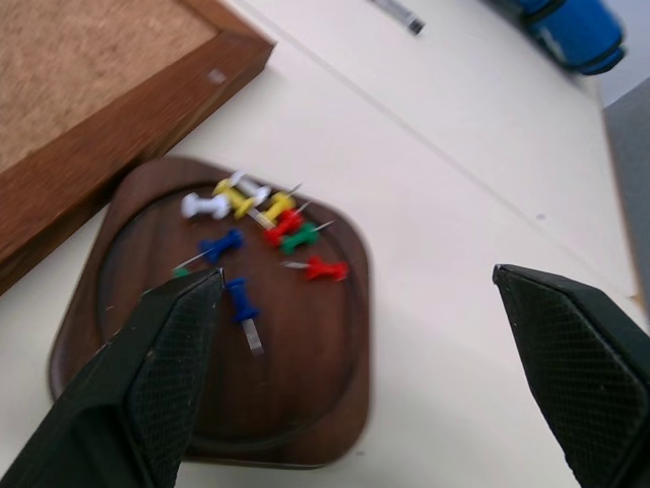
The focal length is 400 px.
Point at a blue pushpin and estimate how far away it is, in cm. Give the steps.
Pixel: (247, 312)
Opposite edges: (236, 278), (256, 354)
Apparent size = √((256 - 236)² + (354 - 278)²) = 79 px
Physical size ≈ 2.7 cm
Depth = focal length × physical size / apparent size = 400 × 2.7 / 79 = 13.7 cm
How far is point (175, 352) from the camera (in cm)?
7.1
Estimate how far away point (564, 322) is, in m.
0.074
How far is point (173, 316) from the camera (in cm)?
7.1
